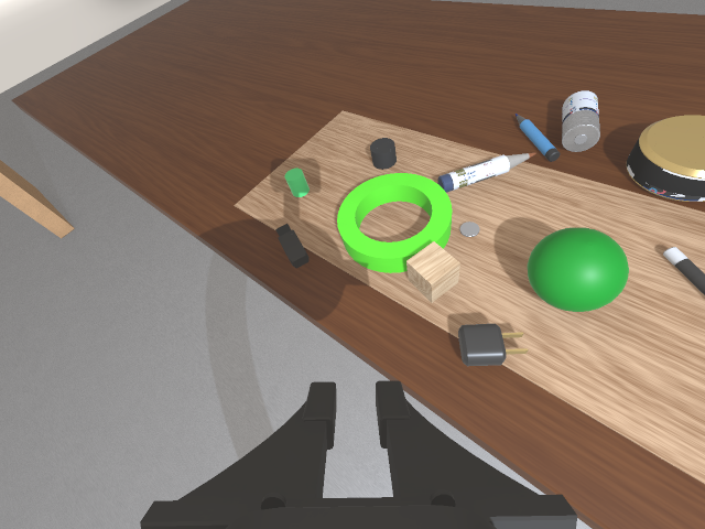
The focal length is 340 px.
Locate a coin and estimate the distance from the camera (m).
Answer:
[469, 229], 0.328 m

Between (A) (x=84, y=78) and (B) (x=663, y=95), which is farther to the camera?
(A) (x=84, y=78)

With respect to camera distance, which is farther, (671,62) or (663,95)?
(671,62)

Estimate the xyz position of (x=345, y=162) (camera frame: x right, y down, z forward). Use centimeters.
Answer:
(-0.9, -13.0, 42.8)

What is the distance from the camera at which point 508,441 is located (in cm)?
22.7

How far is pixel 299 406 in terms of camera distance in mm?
943

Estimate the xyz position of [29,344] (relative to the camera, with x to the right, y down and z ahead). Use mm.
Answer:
(-1225, 303, 1273)

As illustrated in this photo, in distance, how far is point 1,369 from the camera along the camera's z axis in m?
1.230

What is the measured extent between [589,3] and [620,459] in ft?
8.408

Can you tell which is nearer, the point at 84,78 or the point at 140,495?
the point at 84,78

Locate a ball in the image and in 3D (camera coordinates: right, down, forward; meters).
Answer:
(577,269), at (0.151, 0.003, 0.225)

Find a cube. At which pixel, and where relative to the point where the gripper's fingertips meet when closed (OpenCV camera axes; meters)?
(433, 271), offset (0.065, -0.044, 0.147)

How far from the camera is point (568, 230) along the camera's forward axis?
0.795 feet

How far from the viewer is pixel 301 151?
1.511 ft

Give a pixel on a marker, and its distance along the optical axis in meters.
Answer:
(480, 171), 0.350 meters

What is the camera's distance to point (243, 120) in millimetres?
541

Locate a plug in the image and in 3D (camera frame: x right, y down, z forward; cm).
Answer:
(292,246), at (-6.2, -1.9, 34.5)

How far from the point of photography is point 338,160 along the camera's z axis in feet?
1.421

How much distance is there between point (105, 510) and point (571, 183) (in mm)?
1268

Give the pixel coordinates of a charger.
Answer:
(485,344)

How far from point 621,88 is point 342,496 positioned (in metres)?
0.931

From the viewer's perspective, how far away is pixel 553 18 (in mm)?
530

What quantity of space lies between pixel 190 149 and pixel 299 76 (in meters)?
0.229
